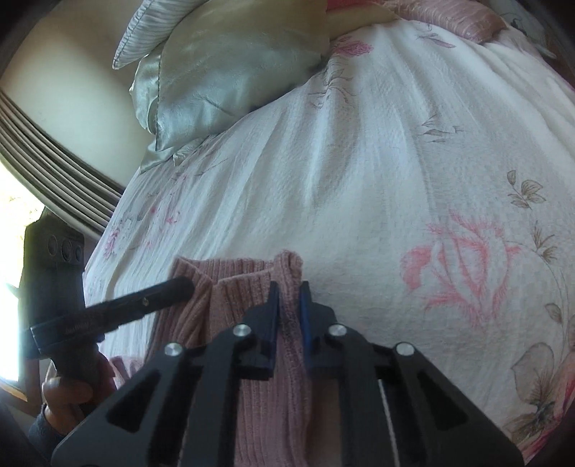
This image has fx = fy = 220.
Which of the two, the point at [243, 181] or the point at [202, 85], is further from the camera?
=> the point at [202, 85]
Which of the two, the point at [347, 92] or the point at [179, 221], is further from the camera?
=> the point at [179, 221]
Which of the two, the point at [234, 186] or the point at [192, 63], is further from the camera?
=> the point at [192, 63]
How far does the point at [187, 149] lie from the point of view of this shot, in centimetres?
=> 44.0 centimetres
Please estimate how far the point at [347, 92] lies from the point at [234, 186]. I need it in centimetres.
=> 19.4 centimetres
